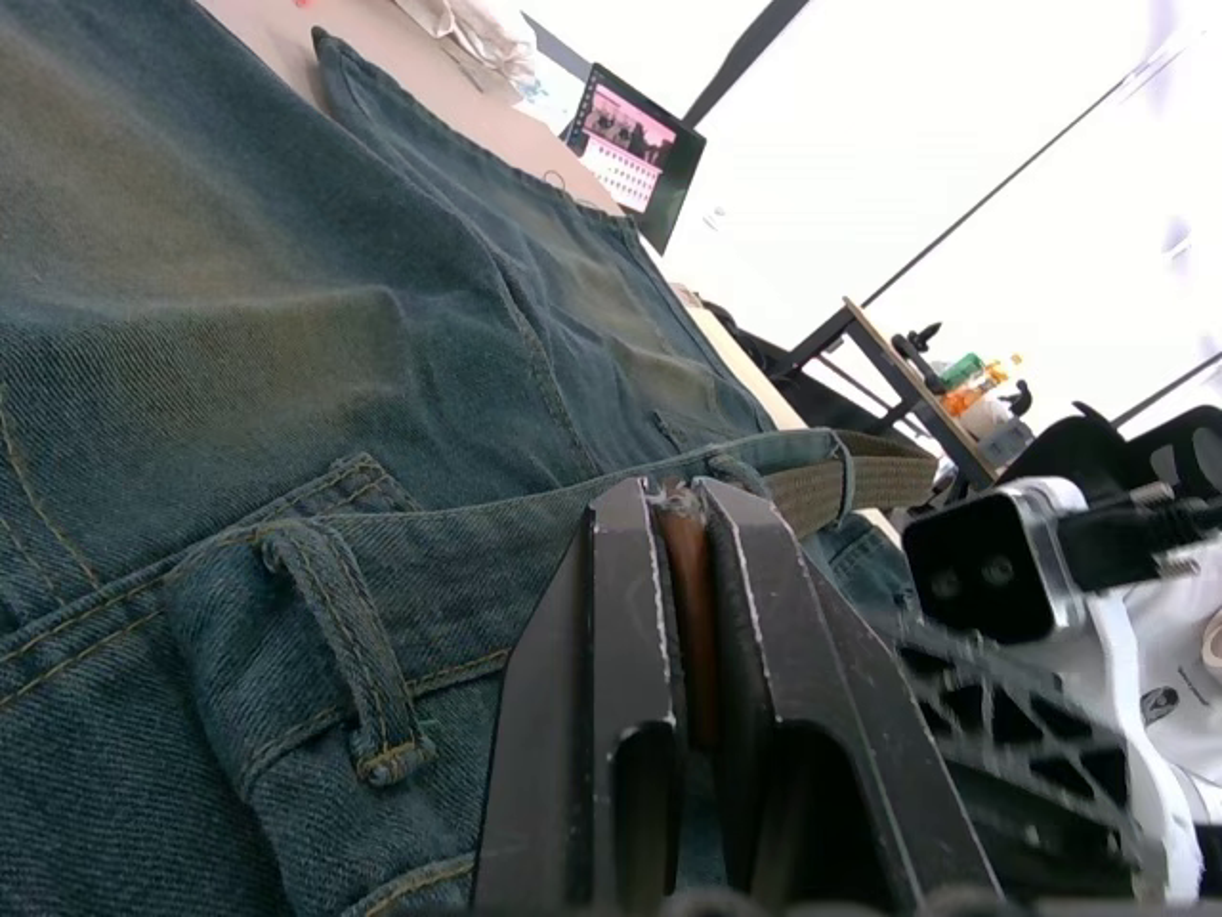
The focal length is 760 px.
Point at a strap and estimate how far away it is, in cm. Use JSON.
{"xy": [884, 472], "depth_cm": 22.9}
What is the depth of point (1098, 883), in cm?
13.6
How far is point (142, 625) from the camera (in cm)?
12.3
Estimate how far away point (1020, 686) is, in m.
0.16
